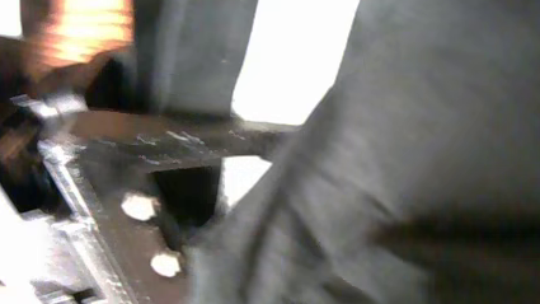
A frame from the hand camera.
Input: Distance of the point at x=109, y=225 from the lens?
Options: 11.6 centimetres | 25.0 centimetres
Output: 11.6 centimetres
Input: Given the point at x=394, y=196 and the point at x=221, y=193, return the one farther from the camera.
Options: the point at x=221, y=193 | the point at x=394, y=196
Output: the point at x=221, y=193
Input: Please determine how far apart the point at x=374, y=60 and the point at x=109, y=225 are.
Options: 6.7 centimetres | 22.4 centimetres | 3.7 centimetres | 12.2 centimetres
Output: 12.2 centimetres
